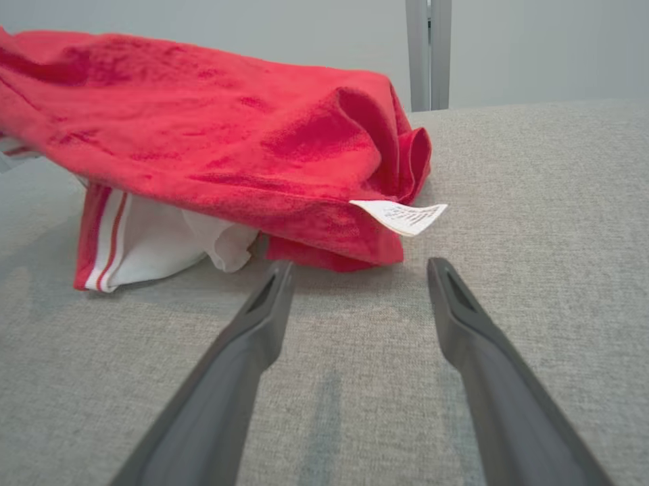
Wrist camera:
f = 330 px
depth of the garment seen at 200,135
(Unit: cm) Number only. 15.5
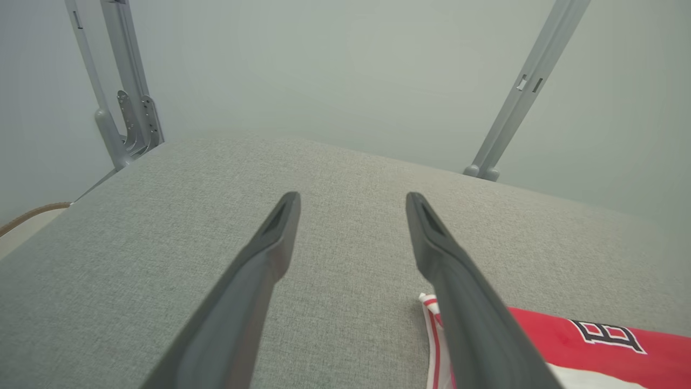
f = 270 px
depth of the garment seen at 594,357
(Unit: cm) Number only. 20.2
